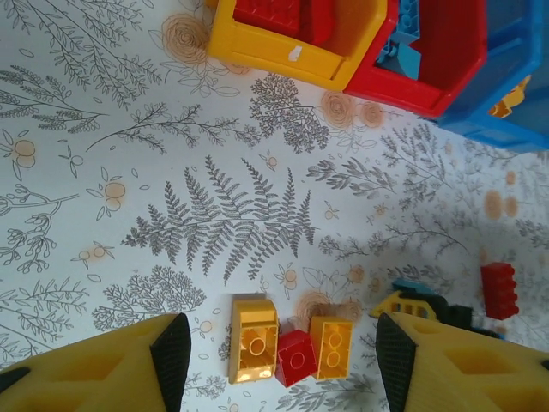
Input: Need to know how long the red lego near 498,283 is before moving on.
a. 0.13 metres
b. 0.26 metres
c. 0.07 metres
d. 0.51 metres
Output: c
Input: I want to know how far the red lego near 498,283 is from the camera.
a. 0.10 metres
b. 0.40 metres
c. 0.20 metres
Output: b
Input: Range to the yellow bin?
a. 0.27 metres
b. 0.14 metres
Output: a
